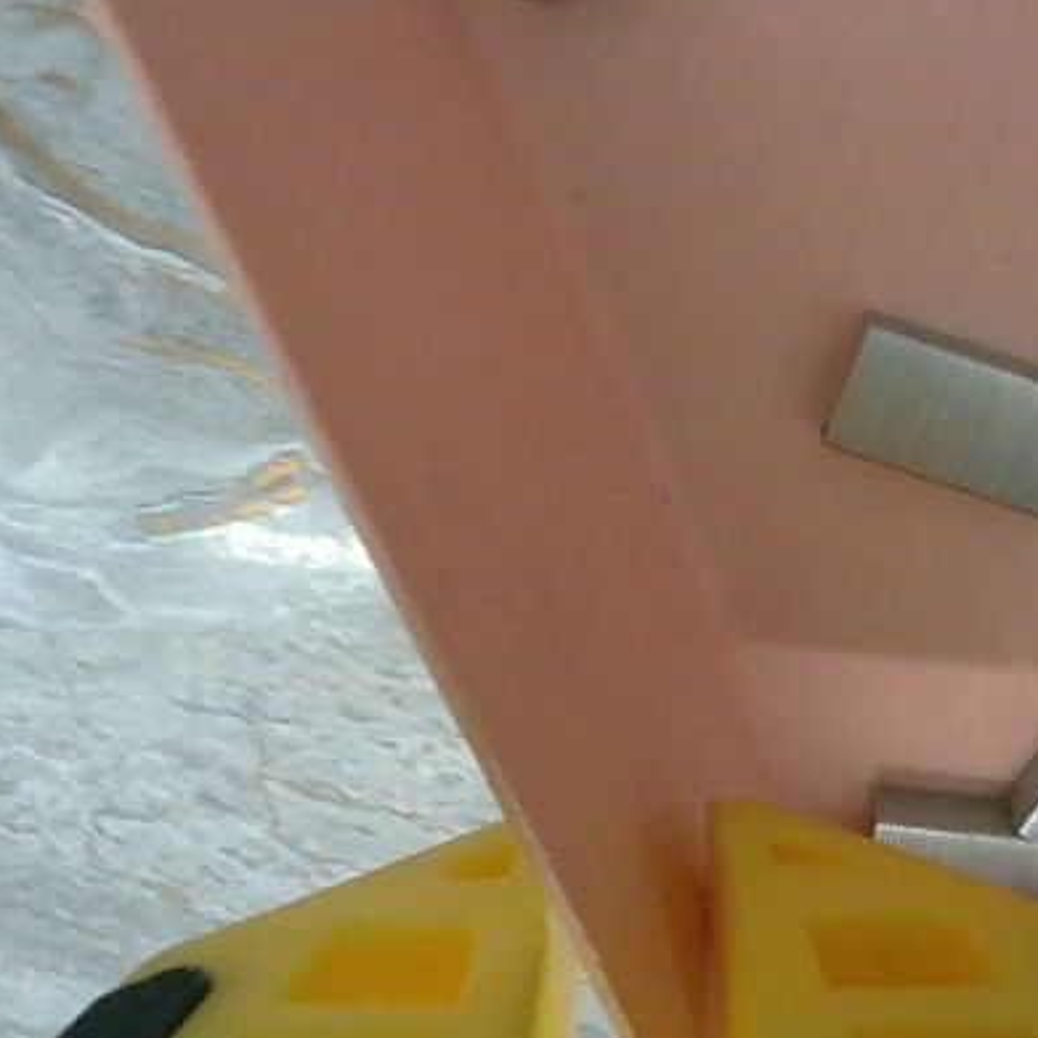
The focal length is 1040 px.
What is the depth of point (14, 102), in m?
0.10
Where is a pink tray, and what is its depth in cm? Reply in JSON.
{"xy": [1020, 91], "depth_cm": 8.7}
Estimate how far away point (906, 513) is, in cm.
10.4
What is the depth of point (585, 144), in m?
0.10
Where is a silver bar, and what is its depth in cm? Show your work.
Location: (975, 420)
Edges: (964, 489), (1010, 355)
Size in pixels = √((1010 - 964)² + (489 - 355)²) = 142 px
Real size ≈ 1.3 cm
Depth = focal length · real size / size in pixels = 1040 · 1.3 / 142 = 9.5 cm
